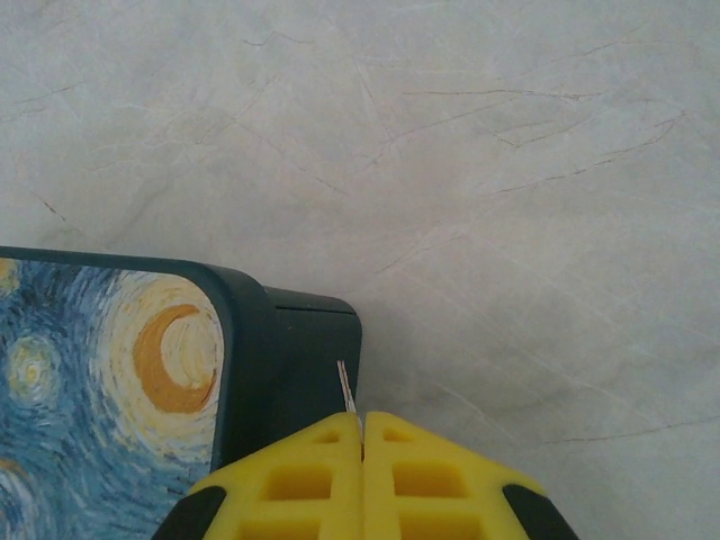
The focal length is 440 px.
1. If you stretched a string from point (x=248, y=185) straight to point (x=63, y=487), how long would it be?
~0.112 metres
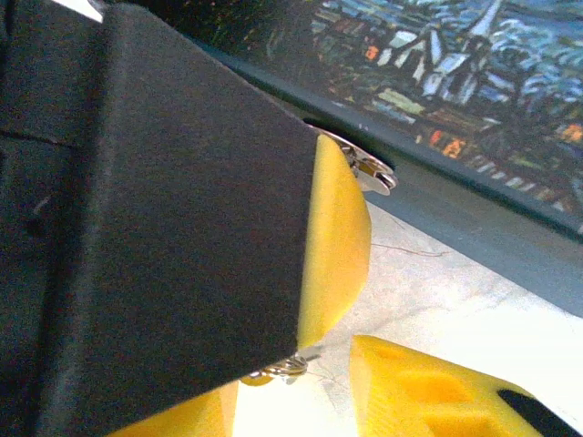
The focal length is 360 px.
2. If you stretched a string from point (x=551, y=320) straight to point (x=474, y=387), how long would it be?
~0.072 metres
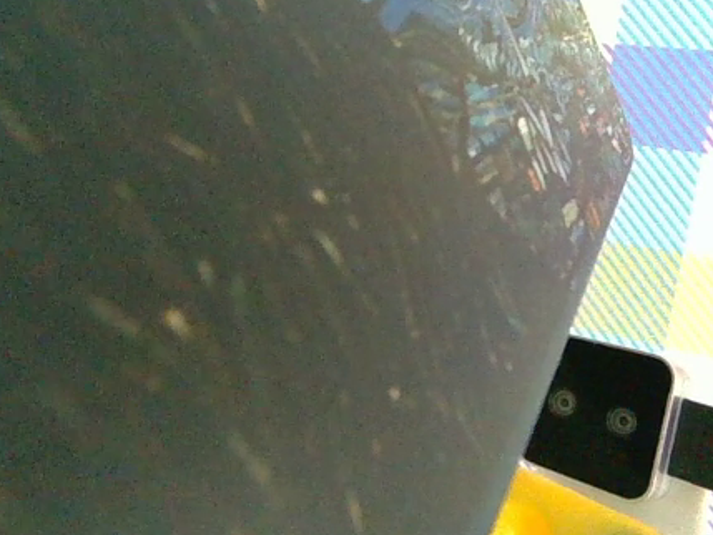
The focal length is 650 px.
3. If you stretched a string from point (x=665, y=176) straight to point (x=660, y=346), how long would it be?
~0.154 metres
